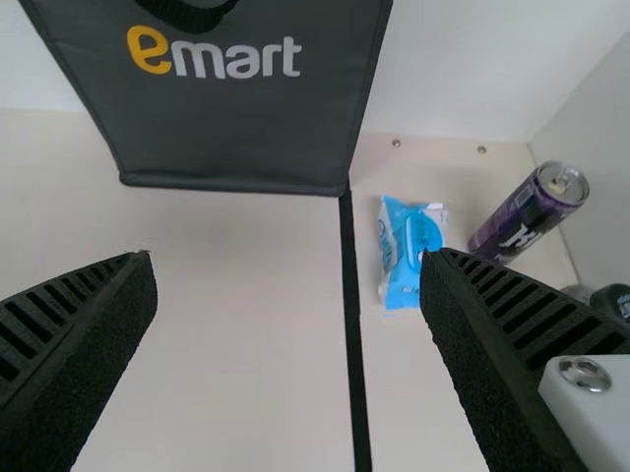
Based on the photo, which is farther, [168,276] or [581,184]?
[168,276]

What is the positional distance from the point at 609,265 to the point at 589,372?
51.5cm

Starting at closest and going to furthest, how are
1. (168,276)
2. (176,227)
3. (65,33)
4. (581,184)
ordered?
(65,33), (581,184), (168,276), (176,227)

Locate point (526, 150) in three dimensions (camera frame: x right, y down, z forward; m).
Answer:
(0.340, -0.137, 0.620)

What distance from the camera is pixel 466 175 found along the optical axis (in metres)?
0.578

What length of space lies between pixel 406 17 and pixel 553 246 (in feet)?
1.189

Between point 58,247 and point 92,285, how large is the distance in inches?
16.86

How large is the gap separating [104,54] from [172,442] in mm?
361

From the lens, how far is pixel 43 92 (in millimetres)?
518

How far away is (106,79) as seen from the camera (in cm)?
36.0

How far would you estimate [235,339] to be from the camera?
16.47 inches

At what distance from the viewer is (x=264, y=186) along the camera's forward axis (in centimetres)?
50.8

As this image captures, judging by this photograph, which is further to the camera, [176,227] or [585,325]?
[176,227]

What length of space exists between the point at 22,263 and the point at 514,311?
51.2 cm

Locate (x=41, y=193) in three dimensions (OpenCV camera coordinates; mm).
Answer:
(-342, -53, 478)

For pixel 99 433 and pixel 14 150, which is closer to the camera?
pixel 99 433

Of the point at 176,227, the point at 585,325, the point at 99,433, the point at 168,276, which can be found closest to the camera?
the point at 585,325

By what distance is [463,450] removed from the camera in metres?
0.391

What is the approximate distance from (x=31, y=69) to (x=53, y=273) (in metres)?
0.271

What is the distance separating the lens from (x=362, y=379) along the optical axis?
41.4cm

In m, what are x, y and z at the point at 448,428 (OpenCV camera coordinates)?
(0.138, 0.201, 0.400)

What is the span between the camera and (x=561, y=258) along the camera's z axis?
20.66 inches

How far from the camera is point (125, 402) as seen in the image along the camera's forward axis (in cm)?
37.6
